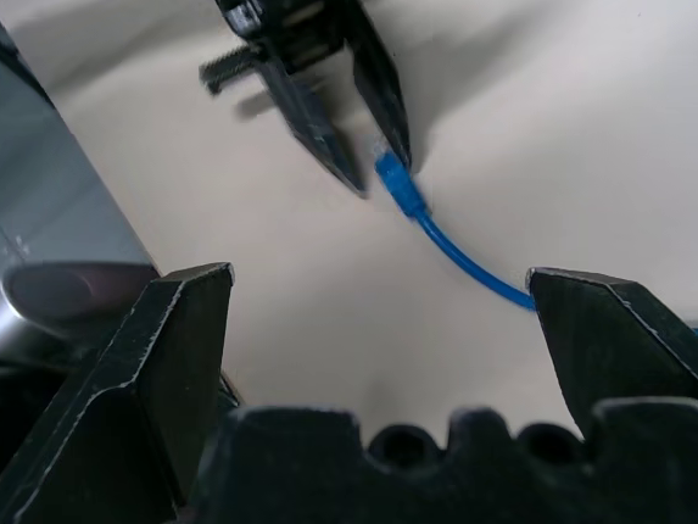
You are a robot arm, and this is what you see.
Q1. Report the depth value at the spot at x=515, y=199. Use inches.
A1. 7.7

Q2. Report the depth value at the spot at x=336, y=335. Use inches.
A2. 7.2

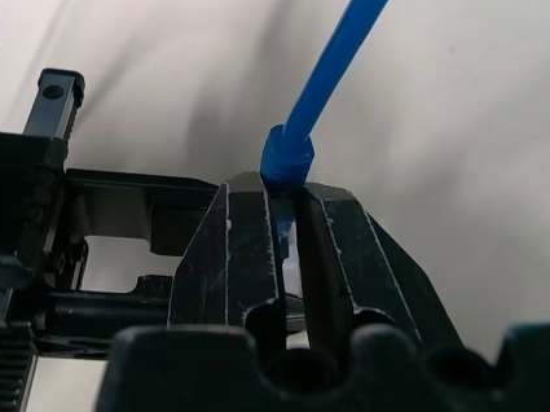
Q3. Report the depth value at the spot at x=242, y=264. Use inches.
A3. 2.8

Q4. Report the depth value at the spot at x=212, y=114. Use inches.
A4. 6.9

